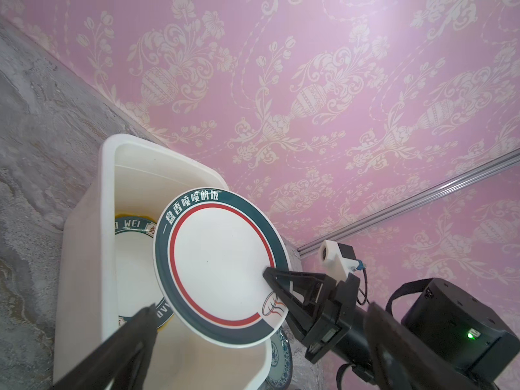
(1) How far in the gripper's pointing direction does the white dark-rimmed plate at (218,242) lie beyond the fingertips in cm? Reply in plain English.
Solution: Around 16.0 cm to go.
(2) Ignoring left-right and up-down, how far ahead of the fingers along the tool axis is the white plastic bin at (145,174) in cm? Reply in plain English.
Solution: About 27.1 cm.
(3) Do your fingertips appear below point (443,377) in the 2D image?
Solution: No.
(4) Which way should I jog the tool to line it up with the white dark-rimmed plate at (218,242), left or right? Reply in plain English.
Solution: The answer is left.
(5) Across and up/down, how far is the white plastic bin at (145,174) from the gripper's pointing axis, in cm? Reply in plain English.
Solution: Move the gripper 18.4 cm left and 4.8 cm down.
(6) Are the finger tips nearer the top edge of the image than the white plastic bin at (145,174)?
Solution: No.
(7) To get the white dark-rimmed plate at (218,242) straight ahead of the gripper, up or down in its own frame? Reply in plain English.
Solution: The gripper should go down.
